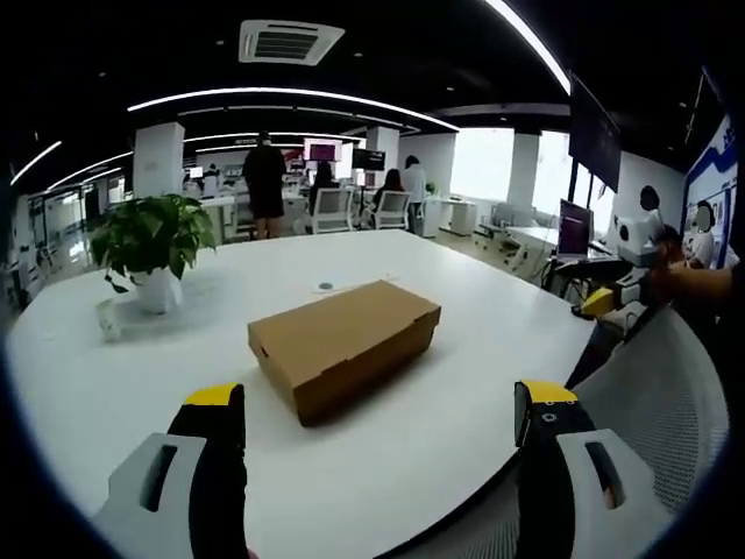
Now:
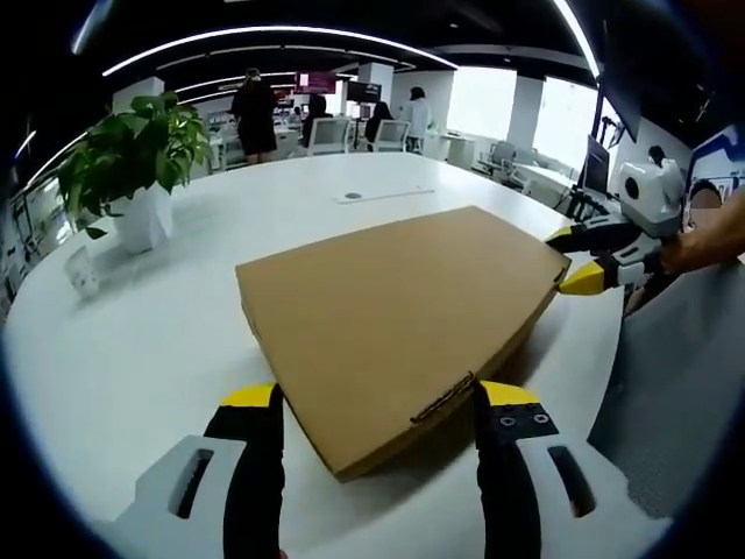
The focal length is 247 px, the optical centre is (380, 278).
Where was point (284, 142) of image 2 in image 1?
[291, 208]
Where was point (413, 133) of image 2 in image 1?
[416, 199]
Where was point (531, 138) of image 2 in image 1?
[530, 195]
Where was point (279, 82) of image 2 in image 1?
[293, 141]
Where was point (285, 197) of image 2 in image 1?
[273, 282]
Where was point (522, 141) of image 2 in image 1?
[521, 200]
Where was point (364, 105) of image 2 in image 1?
[369, 172]
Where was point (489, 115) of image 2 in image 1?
[489, 176]
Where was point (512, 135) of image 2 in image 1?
[512, 195]
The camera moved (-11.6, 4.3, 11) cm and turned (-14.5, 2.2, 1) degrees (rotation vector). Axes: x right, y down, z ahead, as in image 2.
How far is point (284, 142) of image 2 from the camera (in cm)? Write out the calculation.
Same point in image 1: (291, 208)
Lens distortion: too large to triangulate
Depth ≈ 254.3 cm
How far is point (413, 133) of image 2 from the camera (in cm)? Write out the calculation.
Same point in image 1: (416, 199)
Lens distortion: too large to triangulate
Depth ≈ 328.0 cm
